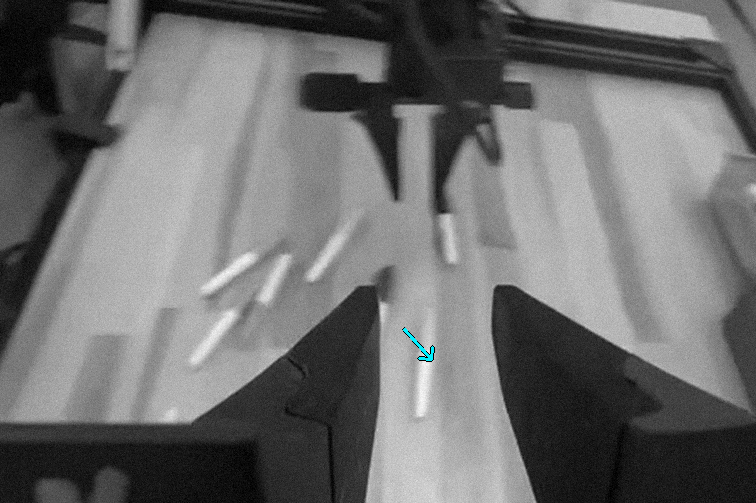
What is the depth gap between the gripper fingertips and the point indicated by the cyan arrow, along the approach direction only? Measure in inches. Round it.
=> 11
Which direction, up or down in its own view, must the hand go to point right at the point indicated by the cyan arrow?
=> down
